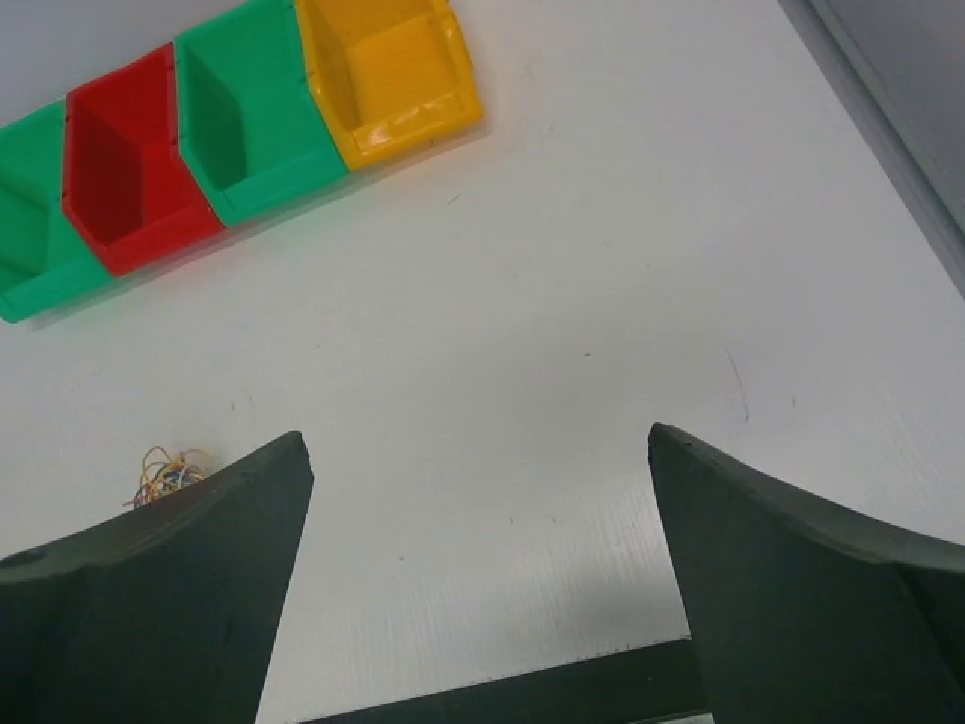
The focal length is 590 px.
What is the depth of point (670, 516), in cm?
13.5
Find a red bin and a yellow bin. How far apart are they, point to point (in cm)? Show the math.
Red bin: at (136, 204), depth: about 57.6 cm
Yellow bin: at (386, 61), depth: about 54.5 cm
Gap across the image: about 28.2 cm
Depth gap = 57.6 - 54.5 = 3.1 cm
Total distance = sqrt(gap across the image^2 + depth gap^2) = sqrt(28.2^2 + 3.1^2) = 28.4 cm
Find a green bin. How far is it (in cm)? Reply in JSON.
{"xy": [260, 150], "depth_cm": 55.9}
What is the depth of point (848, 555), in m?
0.07
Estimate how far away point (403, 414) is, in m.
0.43
